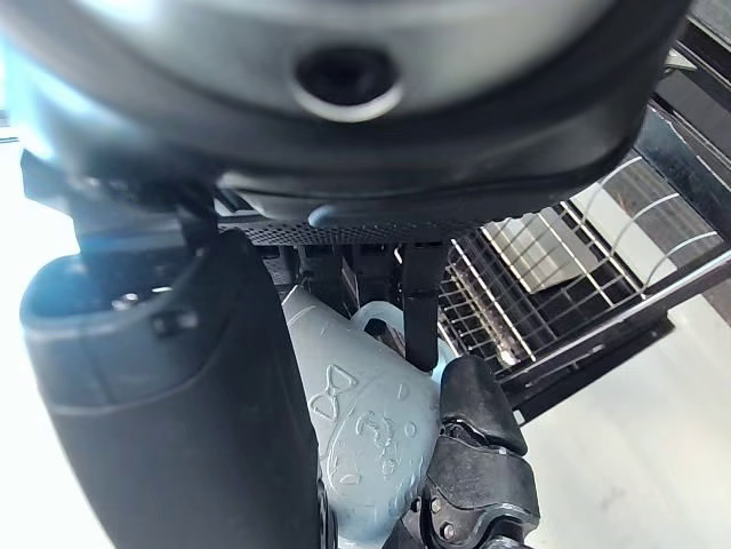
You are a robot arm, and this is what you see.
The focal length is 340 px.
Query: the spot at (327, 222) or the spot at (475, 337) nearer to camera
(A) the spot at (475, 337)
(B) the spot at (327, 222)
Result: B
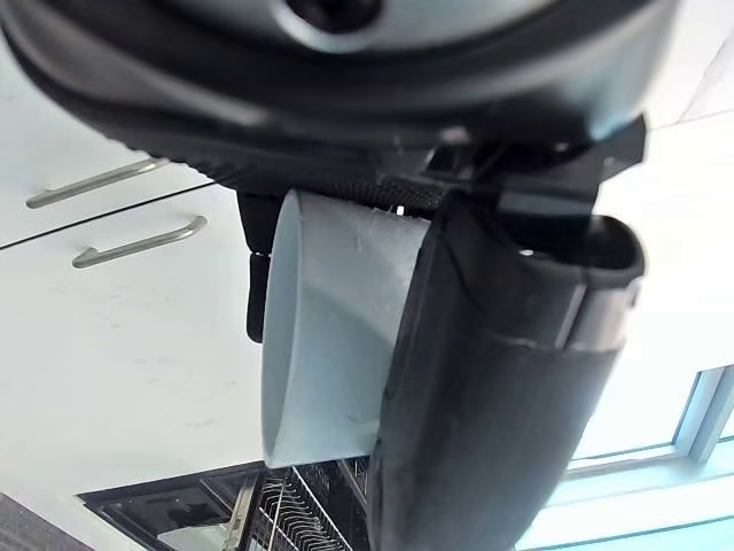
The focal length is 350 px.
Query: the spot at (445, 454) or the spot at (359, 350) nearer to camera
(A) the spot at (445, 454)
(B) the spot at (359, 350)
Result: A
